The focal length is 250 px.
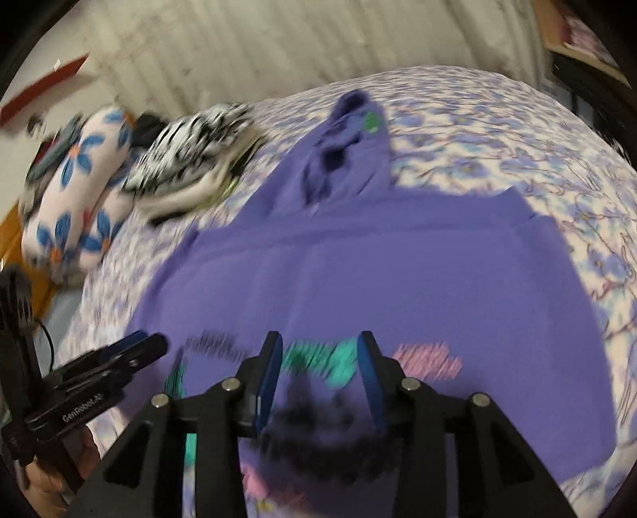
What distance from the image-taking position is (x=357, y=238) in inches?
8.60

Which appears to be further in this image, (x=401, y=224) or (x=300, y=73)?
(x=300, y=73)

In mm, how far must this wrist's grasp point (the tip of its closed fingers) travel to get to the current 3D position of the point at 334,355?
31

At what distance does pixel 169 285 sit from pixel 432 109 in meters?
0.594

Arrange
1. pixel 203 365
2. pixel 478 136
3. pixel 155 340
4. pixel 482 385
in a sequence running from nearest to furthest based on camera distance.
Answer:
pixel 482 385, pixel 155 340, pixel 203 365, pixel 478 136

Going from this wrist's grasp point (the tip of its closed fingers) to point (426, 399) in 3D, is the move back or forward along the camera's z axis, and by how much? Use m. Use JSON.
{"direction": "back", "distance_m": 0.063}

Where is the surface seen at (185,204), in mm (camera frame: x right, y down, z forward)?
(-277, -144, 437)

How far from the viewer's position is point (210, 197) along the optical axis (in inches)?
16.73

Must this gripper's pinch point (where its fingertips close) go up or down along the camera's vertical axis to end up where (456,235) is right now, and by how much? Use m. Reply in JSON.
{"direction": "up", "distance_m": 0.069}

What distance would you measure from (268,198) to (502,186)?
322 millimetres

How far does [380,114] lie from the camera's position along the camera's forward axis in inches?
13.04

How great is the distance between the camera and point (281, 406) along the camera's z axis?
0.139 metres

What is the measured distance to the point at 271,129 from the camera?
590mm

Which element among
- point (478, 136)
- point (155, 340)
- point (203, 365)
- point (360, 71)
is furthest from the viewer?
point (360, 71)

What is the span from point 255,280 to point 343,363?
118mm

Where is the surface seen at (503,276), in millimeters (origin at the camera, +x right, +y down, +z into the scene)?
(143, 2, 150)

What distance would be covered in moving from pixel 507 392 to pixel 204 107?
5.149 feet

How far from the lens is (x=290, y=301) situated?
0.197 metres

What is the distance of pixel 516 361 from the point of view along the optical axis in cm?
11.2

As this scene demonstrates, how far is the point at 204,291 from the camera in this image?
240 mm

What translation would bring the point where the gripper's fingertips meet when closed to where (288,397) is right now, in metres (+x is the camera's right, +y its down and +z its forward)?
(-0.020, 0.043, 0.013)

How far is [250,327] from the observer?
0.193 metres

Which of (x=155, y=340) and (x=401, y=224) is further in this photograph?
(x=401, y=224)

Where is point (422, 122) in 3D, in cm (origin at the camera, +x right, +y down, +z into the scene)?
(20.1, -29.5, 37.7)

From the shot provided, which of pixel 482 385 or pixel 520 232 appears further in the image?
pixel 520 232

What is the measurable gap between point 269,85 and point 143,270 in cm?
116.1

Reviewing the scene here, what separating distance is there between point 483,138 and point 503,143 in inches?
1.53
